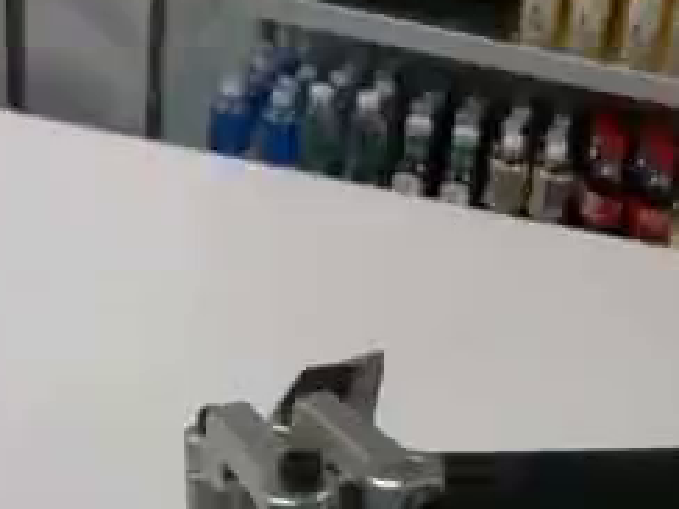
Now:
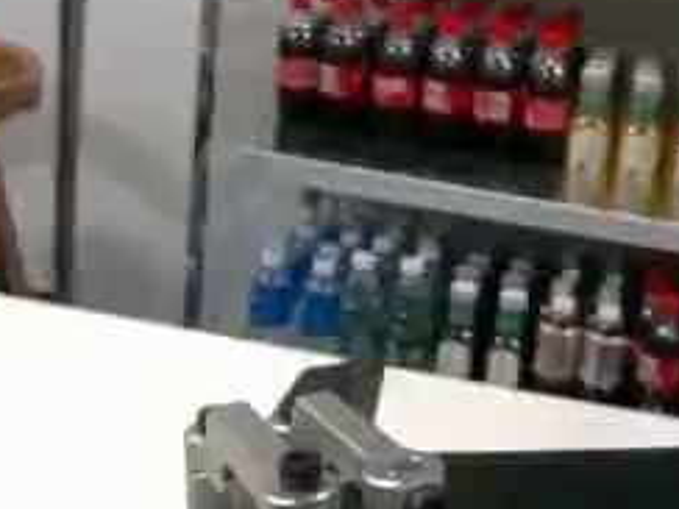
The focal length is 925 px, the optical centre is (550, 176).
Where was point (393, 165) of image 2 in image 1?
[351, 0]
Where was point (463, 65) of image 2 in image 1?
out of view
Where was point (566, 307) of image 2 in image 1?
[516, 145]
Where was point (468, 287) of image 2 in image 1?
[423, 123]
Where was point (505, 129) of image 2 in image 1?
out of view
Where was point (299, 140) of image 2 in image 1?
out of view
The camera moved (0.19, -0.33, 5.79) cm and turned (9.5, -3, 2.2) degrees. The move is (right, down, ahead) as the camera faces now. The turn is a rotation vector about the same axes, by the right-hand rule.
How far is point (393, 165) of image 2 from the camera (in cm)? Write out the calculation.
In image 1: (351, 0)
Lens distortion: small
Corrected for the turn = (351, 0) rotated by (-9.5, 3, -2.2) degrees = (401, 163)
Shift in x = 401 - 393 = 8 px, too small to triangulate
Depth by eye ~ 131.7 cm
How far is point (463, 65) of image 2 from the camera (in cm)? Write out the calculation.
In image 1: out of view, so can't triangulate
Depth by eye ~ 129.5 cm
